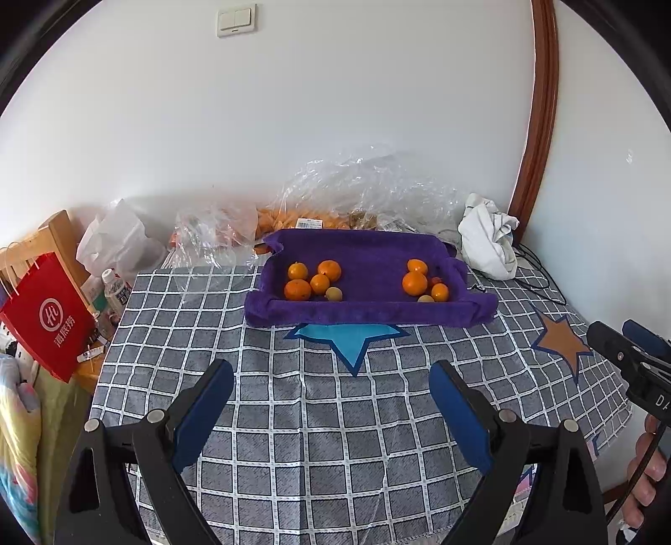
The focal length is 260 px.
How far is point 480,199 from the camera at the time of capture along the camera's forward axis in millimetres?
612

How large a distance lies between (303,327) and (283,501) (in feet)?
0.784

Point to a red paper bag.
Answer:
(47, 314)

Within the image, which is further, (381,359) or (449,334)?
(449,334)

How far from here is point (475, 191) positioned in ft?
2.026

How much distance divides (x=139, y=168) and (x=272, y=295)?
0.550 m

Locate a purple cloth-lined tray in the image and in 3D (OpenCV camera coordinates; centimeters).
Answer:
[369, 312], at (5.4, 3.1, 36.7)

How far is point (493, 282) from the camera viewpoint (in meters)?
0.469

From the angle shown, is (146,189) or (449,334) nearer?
(449,334)

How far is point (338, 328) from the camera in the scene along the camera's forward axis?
37.4 centimetres

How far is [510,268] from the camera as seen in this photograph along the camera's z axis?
461 millimetres

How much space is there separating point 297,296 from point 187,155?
46.5 centimetres

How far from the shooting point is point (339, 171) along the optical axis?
0.537 m

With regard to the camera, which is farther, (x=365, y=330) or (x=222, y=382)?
(x=365, y=330)

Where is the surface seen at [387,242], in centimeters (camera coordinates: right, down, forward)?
(11.5, -10.0, 51.7)

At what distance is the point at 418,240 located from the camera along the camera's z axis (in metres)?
0.514

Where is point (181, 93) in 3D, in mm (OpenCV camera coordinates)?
(-343, -454, 383)

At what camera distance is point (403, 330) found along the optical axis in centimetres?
37.3

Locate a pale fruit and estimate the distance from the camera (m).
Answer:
(425, 299), 0.389 m

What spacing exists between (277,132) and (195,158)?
211 millimetres
